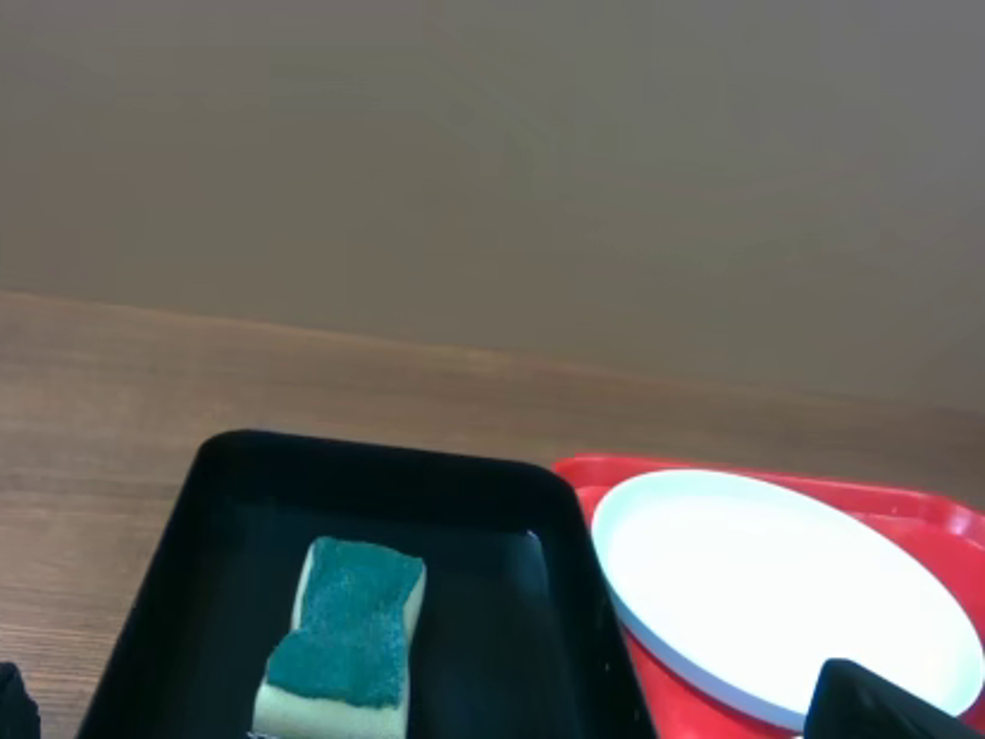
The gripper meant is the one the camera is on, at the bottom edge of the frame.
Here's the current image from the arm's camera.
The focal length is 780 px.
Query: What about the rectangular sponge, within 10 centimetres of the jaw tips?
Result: no
